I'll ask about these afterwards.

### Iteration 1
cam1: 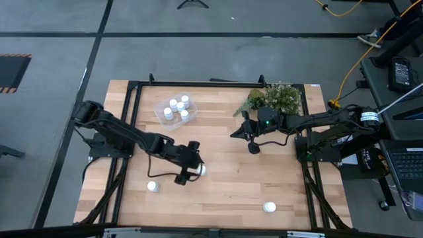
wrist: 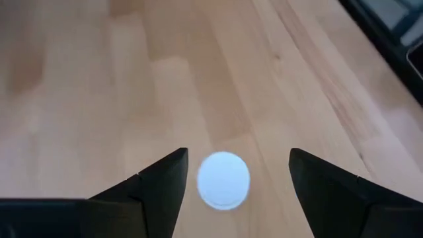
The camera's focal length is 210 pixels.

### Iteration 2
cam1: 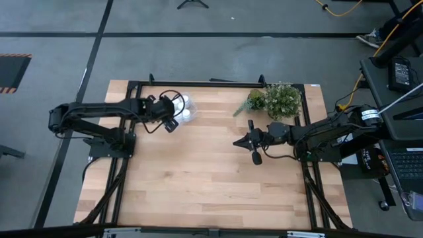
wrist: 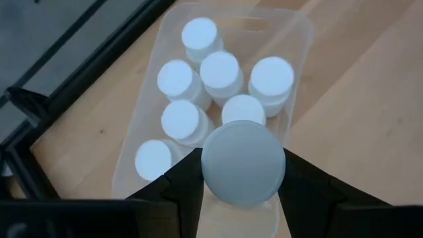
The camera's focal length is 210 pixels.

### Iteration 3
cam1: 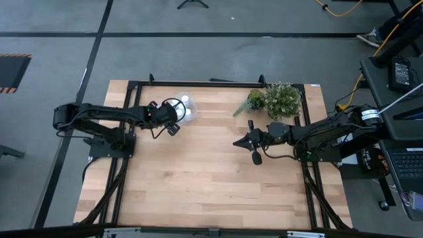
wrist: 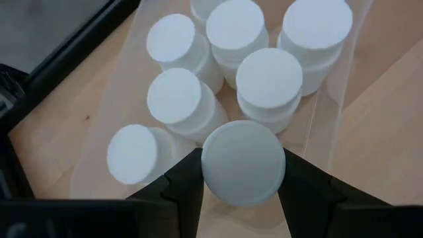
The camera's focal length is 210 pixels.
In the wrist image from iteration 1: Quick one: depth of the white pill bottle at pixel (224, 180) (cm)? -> 14.7 cm.
